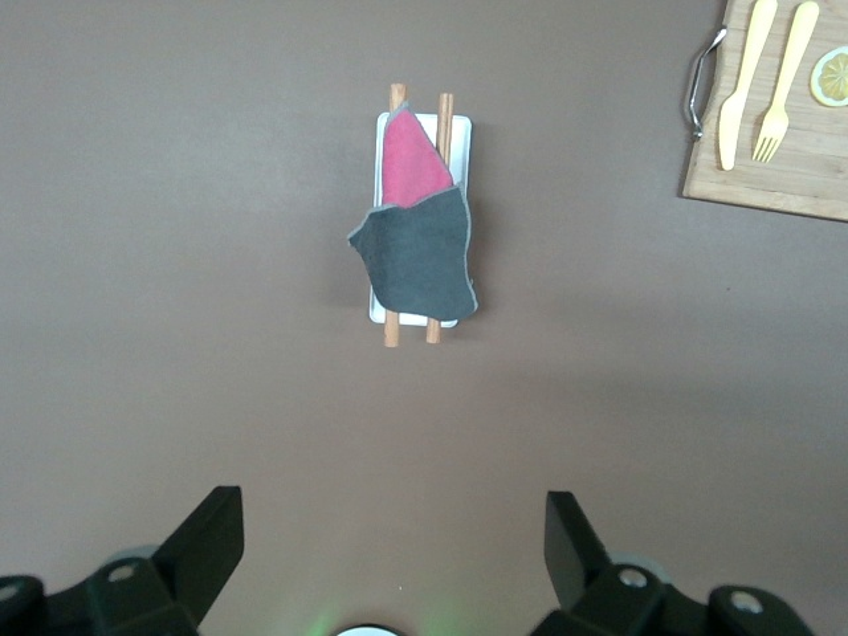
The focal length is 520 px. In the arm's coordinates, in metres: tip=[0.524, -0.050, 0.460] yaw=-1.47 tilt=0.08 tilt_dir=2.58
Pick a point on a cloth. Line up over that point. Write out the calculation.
Cloth: at (414, 248)
Spot straight below the gripper: (435, 330)
Gap right in the picture ≈ -0.018 m
Gap up in the picture ≈ 0.084 m
Picture right, in the arm's axes = (cos(yaw), sin(yaw)) = (cos(-1.47), sin(-1.47)) = (0.101, -0.995)
Picture up, in the arm's axes = (-sin(yaw), cos(yaw)) = (0.995, 0.101)
Move = gap right × picture right + gap up × picture up = -0.018 × (0.101, -0.995) + 0.084 × (0.995, 0.101) = (0.082, 0.026) m
New position = tip + move = (0.524, -0.050) + (0.082, 0.026) = (0.606, -0.024) m
Distance to move = √(0.082² + 0.026²) = 0.086 m
Lined up to begin with (within 0.02 m)? 0.086 ≥ 0.02, so no
